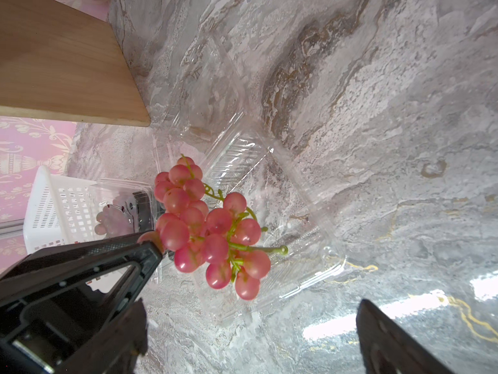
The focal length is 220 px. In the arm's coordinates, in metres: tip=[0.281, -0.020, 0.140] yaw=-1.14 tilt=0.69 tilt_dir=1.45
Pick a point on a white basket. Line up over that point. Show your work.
White basket: at (59, 218)
Spot straight below the gripper: (331, 233)
Error right in the image ≈ -0.393 m
Error up in the image ≈ -0.023 m, after correcting for the viewing angle (in raw pixels, the point is above the landing spot)
Image right, in the arm's axes = (cos(yaw), sin(yaw)) = (cos(-1.14), sin(-1.14)) = (0.418, -0.909)
Image up, in the arm's axes = (-sin(yaw), cos(yaw)) = (0.909, 0.418)
Move = error right * image right + error up * image up = -0.393 * (0.418, -0.909) + (-0.023) * (0.909, 0.418) = (-0.185, 0.348) m
New position = tip + move = (0.281, -0.020) + (-0.185, 0.348) = (0.096, 0.328) m
Distance to move = sqrt((-0.185)^2 + 0.348^2) = 0.394 m
Already lined up (within 0.02 m)? 0.394 >= 0.02, so no
